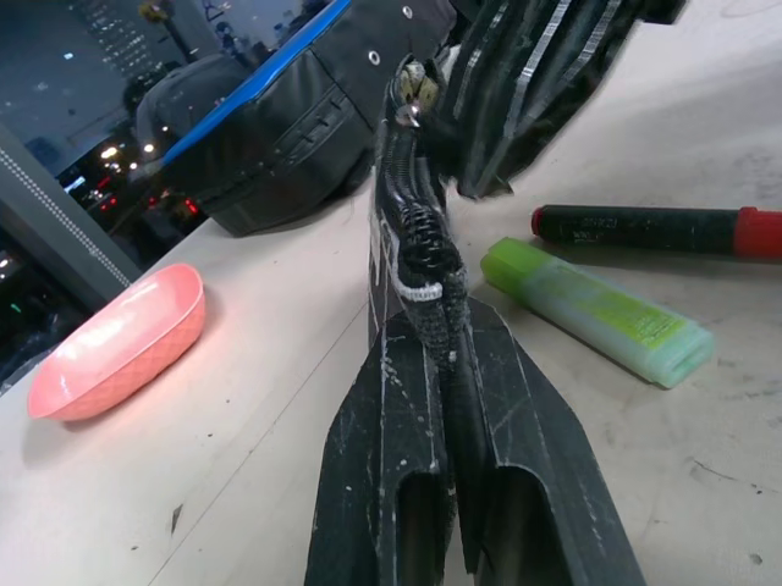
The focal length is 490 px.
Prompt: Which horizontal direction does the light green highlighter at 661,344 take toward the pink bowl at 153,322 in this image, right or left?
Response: left

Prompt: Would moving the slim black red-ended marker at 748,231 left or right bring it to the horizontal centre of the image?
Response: left

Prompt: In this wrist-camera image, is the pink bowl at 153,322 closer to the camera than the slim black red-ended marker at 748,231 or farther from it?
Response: farther

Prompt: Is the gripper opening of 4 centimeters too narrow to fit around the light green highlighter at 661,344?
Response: No.

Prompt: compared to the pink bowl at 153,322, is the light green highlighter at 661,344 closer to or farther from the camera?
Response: closer

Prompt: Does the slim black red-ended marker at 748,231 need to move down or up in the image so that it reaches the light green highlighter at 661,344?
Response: down

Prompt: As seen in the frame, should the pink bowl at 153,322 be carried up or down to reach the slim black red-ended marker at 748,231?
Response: up

